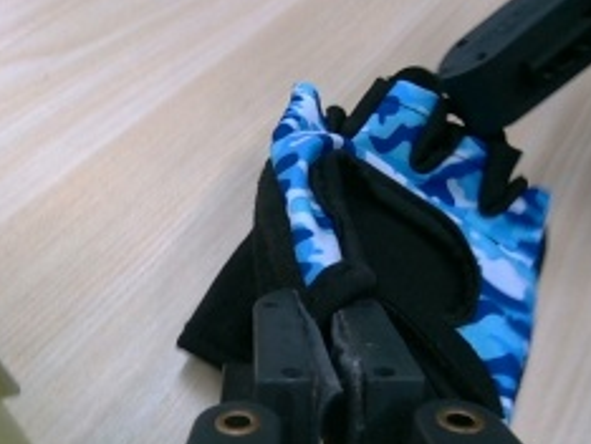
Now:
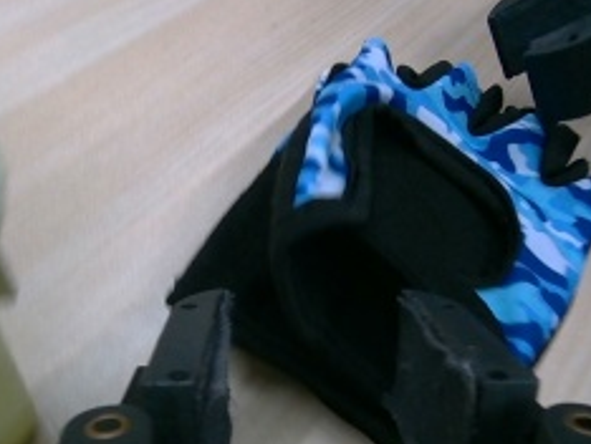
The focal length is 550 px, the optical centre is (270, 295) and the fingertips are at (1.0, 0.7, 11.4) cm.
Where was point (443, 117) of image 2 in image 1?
[385, 159]
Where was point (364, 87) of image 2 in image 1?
[318, 136]
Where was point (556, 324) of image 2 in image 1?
[527, 350]
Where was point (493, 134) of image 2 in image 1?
[434, 173]
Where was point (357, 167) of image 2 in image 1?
[339, 219]
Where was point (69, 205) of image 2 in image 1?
[75, 291]
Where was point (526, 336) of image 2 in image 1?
[506, 370]
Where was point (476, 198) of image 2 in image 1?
[429, 235]
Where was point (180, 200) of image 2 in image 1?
[172, 273]
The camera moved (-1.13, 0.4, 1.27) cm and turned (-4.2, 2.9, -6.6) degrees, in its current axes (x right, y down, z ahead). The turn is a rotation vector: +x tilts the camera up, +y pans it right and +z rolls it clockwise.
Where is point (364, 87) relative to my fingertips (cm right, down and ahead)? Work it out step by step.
Same point in image 1: (318, 136)
Lens distortion: small
Corrected for the turn = (318, 136) rotated by (4.2, -2.9, 6.6) degrees = (312, 97)
Shift in x = 312 − 364 = -52 px
Pixels from centre = 312 − 270 = 42 px
Depth = (focal length × move right − pixels from centre × move ahead) / shift = (550 × (-1.13) − 42 × 1.27) / (-52) = (-621.5 − 53.34) / (-52) = -674.84 / (-52) = 13.0 cm
Right of the camera = (x − centre x) × depth / focal length = (364 − 270) × 13.0 / 550 = 2.2 cm
Down from the camera = (y − centre y) × depth / focal length = (87 − 295) × 13.0 / 550 = -4.9 cm
Offset = (right, down, depth) − fingertips = (2.2, -4.9, 13.0) − (1.0, 0.7, 11.4) = (1.2, -5.6, 1.6) cm
If I closed now, would that point be between the fingertips? no
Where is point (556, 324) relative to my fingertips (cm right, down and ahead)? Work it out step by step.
Same point in image 1: (527, 350)
Lens distortion: small
Corrected for the turn = (527, 350) rotated by (4.2, -2.9, 6.6) degrees = (487, 336)
Shift in x = 487 − 556 = -69 px
Pixels from centre = 487 − 270 = 217 px
Depth = (focal length × move right − pixels from centre × move ahead) / shift = (550 × (-1.13) − 217 × 1.27) / (-69) = (-621.5 − 275.59) / (-69) = -897.09 / (-69) = 13.0 cm
Right of the camera = (x − centre x) × depth / focal length = (556 − 270) × 13.0 / 550 = 6.8 cm
Down from the camera = (y − centre y) × depth / focal length = (324 − 295) × 13.0 / 550 = 0.7 cm
Offset = (right, down, depth) − fingertips = (6.8, 0.7, 13.0) − (1.0, 0.7, 11.4) = (5.8, 0.0, 1.6) cm
If I closed now, would that point be between the fingertips? no
